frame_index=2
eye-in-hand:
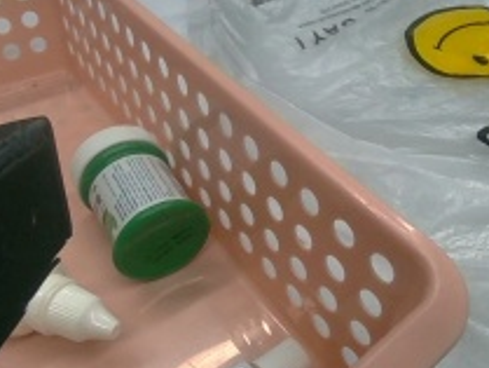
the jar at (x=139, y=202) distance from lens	19.5 cm.
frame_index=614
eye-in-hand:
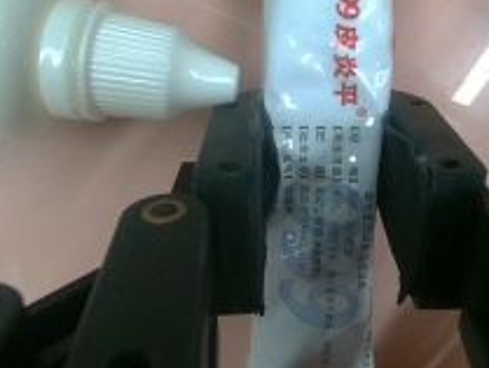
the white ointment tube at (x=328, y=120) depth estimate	8.2 cm.
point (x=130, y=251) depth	6.7 cm.
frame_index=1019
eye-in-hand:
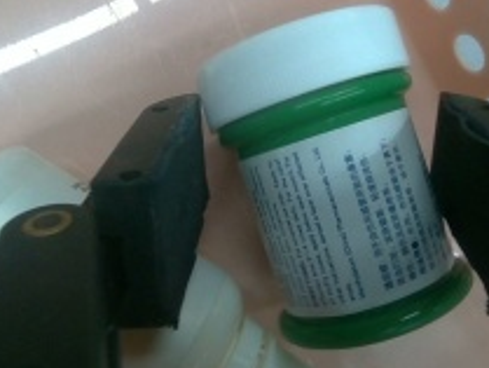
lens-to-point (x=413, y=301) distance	8.5 cm.
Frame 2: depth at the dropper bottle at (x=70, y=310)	18.0 cm.
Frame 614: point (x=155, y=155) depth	11.1 cm.
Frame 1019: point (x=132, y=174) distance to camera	7.3 cm.
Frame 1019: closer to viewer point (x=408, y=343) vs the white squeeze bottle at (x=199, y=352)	The white squeeze bottle at (x=199, y=352).
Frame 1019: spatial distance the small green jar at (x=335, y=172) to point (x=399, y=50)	2.4 cm.
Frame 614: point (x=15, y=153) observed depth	11.2 cm.
